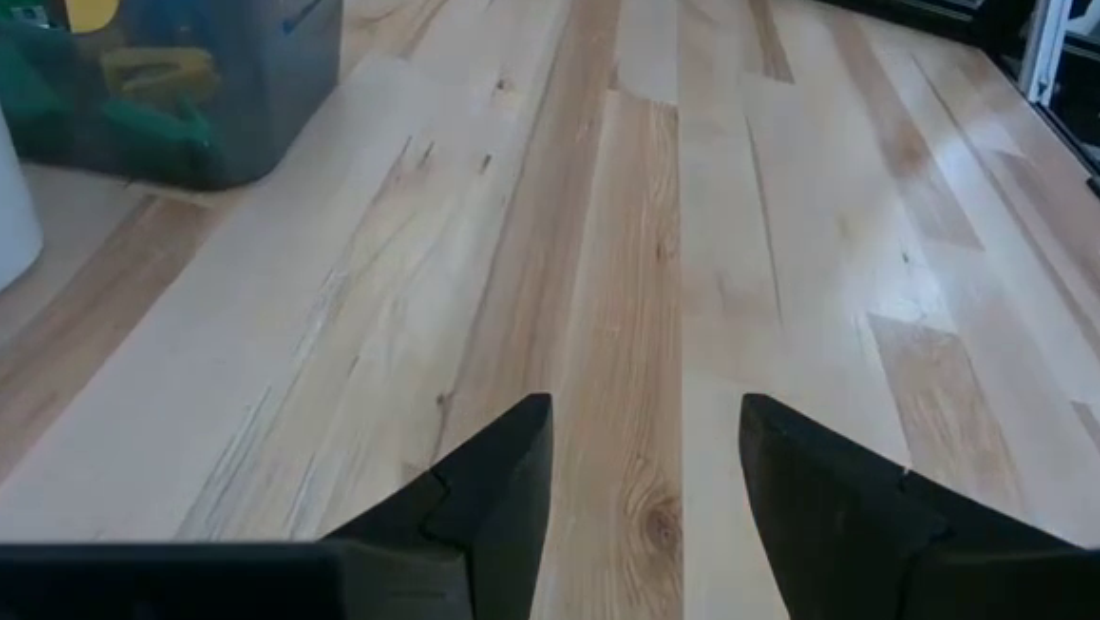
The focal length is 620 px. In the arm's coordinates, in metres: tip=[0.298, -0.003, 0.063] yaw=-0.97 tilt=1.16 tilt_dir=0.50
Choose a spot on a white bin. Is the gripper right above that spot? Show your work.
White bin: pixel (14, 242)
Where the gripper would land: (569, 591)
Error right in the picture ≈ -0.175 m
Error up in the picture ≈ 0.080 m
Picture right, in the arm's axes = (cos(yaw), sin(yaw)) = (cos(-0.97), sin(-0.97)) = (0.565, -0.825)
Picture up, in the arm's axes = (-sin(yaw), cos(yaw)) = (0.825, 0.565)
Move = error right × picture right + error up × picture up = -0.175 × (0.565, -0.825) + 0.080 × (0.825, 0.565) = (-0.033, 0.190) m
Target = tip + move = (0.298, -0.003) + (-0.033, 0.190) = (0.265, 0.187) m
Length of the move = √((-0.033)² + 0.190²) = 0.193 m
Lined up (within 0.02 m)? 0.193 ≥ 0.02, so no
